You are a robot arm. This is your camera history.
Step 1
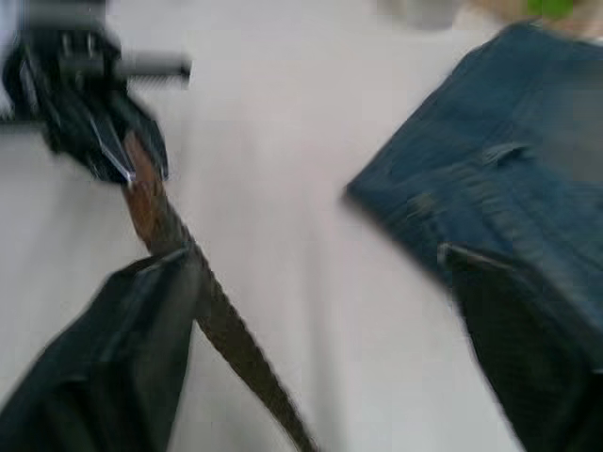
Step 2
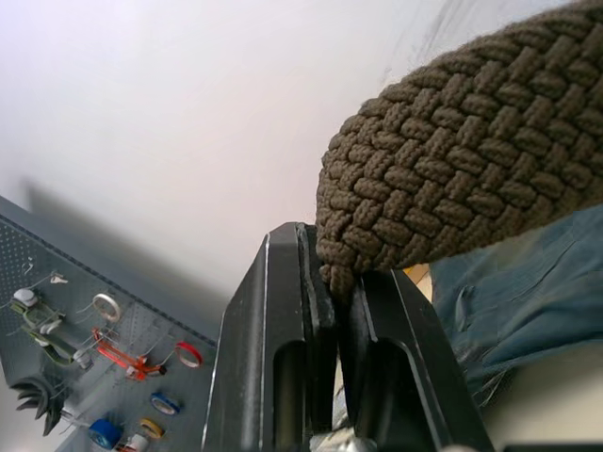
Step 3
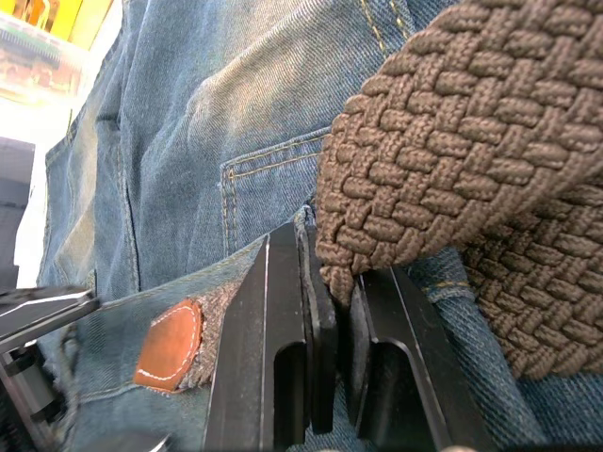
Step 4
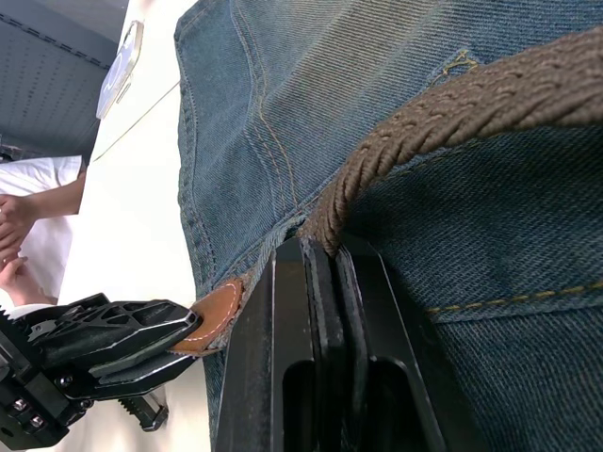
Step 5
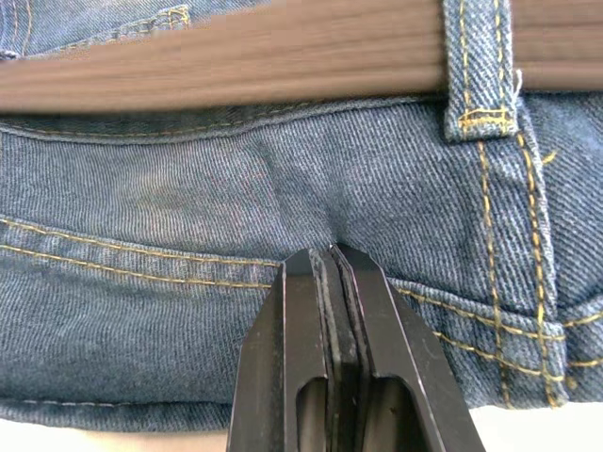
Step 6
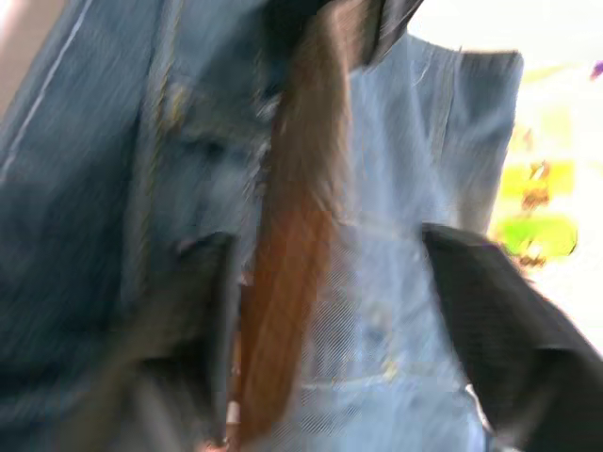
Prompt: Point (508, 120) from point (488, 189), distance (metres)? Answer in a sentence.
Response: From point (508, 120) to point (488, 189) it is 0.057 metres.

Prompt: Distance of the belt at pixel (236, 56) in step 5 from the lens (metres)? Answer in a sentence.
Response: In camera coordinates, the belt at pixel (236, 56) in step 5 has a depth of 0.094 metres.

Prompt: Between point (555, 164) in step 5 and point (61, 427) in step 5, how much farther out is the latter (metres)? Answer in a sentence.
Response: With point (555, 164) in step 5 set to zero depth, point (61, 427) in step 5 sits at 0.029 metres.

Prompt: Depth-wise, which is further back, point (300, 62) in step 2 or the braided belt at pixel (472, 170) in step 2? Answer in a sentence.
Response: When point (300, 62) in step 2 and the braided belt at pixel (472, 170) in step 2 are compared by camera distance, the farther is point (300, 62) in step 2.

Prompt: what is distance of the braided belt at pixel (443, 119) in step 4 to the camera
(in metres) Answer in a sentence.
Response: The z-distance from the camera to the braided belt at pixel (443, 119) in step 4 is 0.073 metres.

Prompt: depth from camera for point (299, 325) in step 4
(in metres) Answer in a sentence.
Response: The camera is separated from point (299, 325) in step 4 by 0.060 metres.

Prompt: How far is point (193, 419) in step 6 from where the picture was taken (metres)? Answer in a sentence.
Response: The distance from the camera to point (193, 419) in step 6 is 0.064 metres.

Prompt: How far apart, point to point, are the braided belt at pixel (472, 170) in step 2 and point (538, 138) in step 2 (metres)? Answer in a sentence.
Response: The segment joining the braided belt at pixel (472, 170) in step 2 and point (538, 138) in step 2 has a length of 0.012 metres.

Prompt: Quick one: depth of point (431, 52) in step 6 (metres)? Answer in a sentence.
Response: The scene depth at point (431, 52) in step 6 is 0.271 metres.

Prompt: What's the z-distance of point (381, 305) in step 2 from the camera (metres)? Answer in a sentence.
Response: From the lens, point (381, 305) in step 2 is about 0.064 metres away.

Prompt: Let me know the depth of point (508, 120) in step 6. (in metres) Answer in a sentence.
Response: The scene depth at point (508, 120) in step 6 is 0.293 metres.

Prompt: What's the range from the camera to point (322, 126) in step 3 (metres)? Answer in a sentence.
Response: The z-distance from the camera to point (322, 126) in step 3 is 0.117 metres.

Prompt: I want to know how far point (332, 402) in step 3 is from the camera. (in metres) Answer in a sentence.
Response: Point (332, 402) in step 3 appears at a camera distance of 0.065 metres.

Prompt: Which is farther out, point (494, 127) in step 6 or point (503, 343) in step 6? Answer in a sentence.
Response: For point (494, 127) in step 6 versus point (503, 343) in step 6, the deeper object is point (494, 127) in step 6.

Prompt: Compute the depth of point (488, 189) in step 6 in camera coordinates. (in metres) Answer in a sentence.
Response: The estimated depth of point (488, 189) in step 6 from the camera is 0.299 metres.

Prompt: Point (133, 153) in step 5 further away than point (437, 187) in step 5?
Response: yep

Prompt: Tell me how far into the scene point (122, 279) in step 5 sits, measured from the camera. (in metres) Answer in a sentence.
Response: The depth of point (122, 279) in step 5 is 0.103 metres.

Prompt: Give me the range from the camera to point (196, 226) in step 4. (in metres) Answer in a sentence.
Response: Point (196, 226) in step 4 sits 0.200 metres from the camera.

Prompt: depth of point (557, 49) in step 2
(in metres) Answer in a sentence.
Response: Point (557, 49) in step 2 appears at a camera distance of 0.062 metres.

